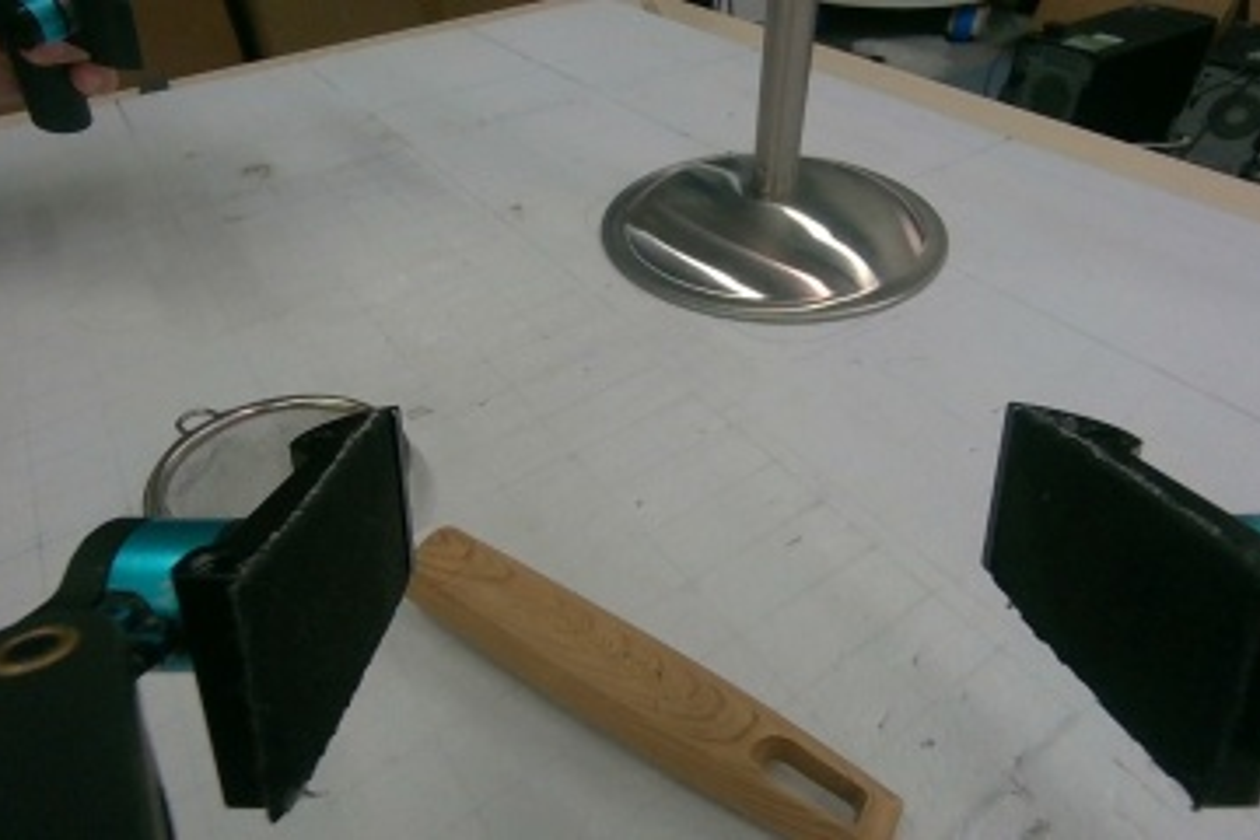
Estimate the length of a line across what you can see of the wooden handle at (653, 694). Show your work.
Actual span ≈ 2.1 cm
Endpoints: (623, 743), (677, 657)
Span in pixels = √((677 - 623)² + (743 - 657)²) = 102 px
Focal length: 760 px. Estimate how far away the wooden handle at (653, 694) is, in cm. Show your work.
Distance from the camera = focal length × actual span / span in pixels = 760 × 2.1 / 102 = 15.6 cm
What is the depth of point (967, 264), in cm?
30.7
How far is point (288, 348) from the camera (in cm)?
28.3
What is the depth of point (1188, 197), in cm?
34.0
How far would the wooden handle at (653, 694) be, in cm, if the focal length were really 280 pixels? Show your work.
Distance from the camera = focal length × actual span / span in pixels = 280 × 2.1 / 102 = 5.8 cm
